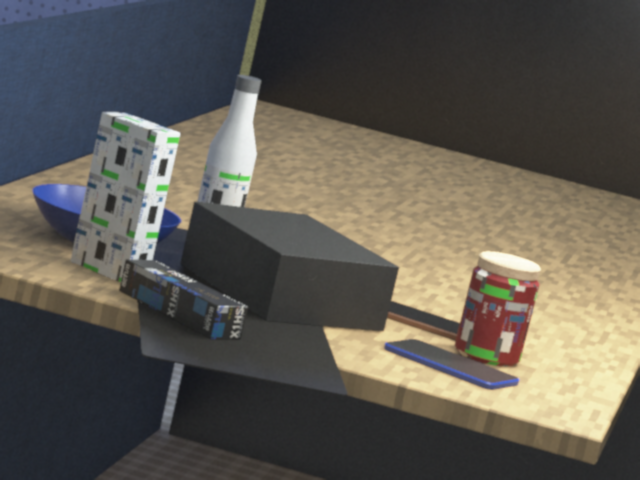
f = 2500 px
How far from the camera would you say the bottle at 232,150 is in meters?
3.12 m

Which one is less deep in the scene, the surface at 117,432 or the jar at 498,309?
the jar at 498,309

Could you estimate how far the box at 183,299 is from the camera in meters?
2.78 m

